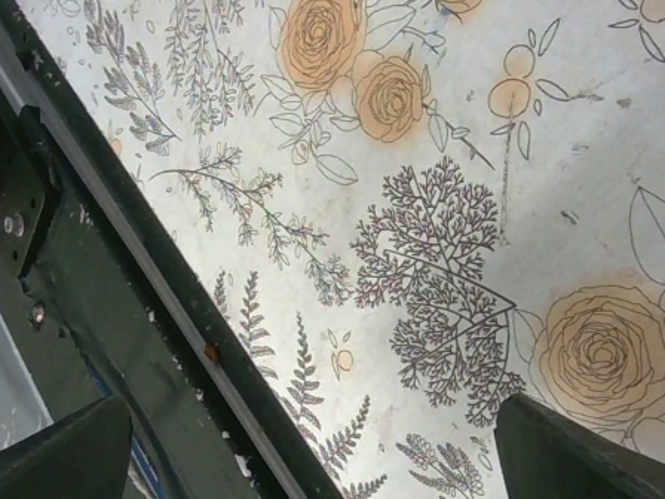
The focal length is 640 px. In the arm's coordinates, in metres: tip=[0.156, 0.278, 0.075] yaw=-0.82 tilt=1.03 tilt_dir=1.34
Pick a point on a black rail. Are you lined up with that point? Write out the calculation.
Black rail: pixel (171, 367)
Spot straight below the gripper: (466, 374)
Error right in the picture ≈ -0.155 m
Error up in the picture ≈ -0.012 m
Picture right, in the arm's axes = (cos(yaw), sin(yaw)) = (cos(-0.82), sin(-0.82)) = (0.682, -0.731)
Picture up, in the arm's axes = (-sin(yaw), cos(yaw)) = (0.731, 0.682)
Move = error right · picture right + error up · picture up = -0.155 · (0.682, -0.731) + (-0.012) · (0.731, 0.682) = (-0.114, 0.105) m
Goal = tip + move = (0.156, 0.278) + (-0.114, 0.105) = (0.042, 0.383) m
Length of the move = √((-0.114)² + 0.105²) = 0.155 m
Lined up (within 0.02 m)? 0.155 ≥ 0.02, so no
